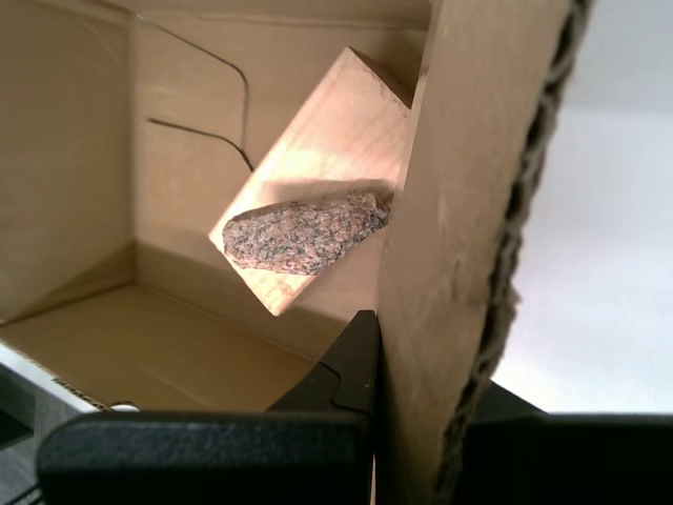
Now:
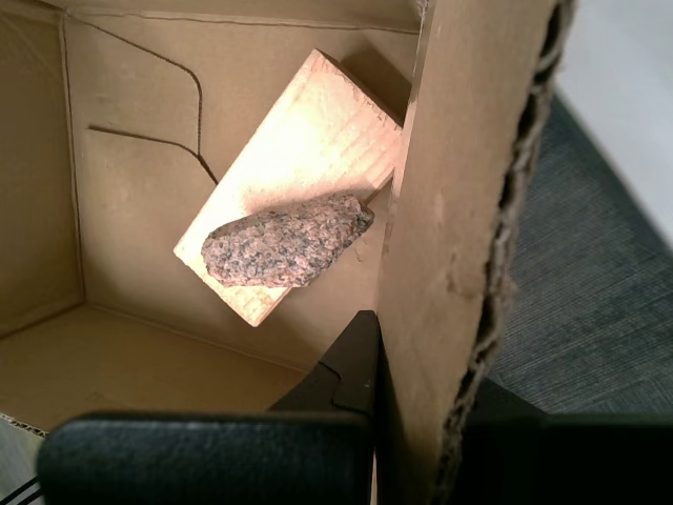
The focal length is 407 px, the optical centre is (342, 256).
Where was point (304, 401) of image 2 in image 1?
on the gripper
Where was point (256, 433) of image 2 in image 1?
on the gripper
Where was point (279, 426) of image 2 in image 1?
on the gripper
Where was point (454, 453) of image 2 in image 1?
on the gripper
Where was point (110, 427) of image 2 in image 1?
on the gripper
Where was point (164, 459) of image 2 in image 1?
on the gripper
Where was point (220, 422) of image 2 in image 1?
on the gripper
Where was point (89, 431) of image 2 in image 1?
on the gripper
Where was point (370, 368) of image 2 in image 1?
on the gripper
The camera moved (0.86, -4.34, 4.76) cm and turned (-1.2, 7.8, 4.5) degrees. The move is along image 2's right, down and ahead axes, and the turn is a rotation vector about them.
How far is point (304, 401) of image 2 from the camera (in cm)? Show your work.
Match in image 1: it moves with the camera, so can't triangulate
Depth ≈ 6.0 cm
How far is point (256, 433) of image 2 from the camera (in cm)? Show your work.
Match in image 1: it moves with the camera, so can't triangulate
Depth ≈ 3.4 cm
